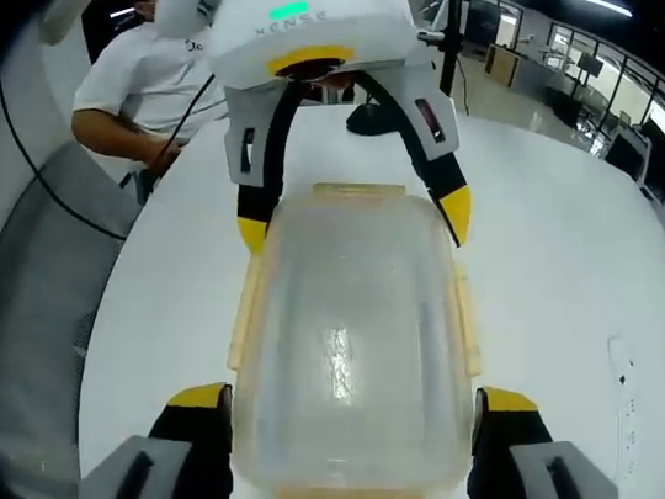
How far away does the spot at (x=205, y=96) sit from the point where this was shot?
63.2 centimetres
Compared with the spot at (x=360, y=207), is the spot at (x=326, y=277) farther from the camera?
No
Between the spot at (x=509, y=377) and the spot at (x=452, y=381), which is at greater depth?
The spot at (x=509, y=377)
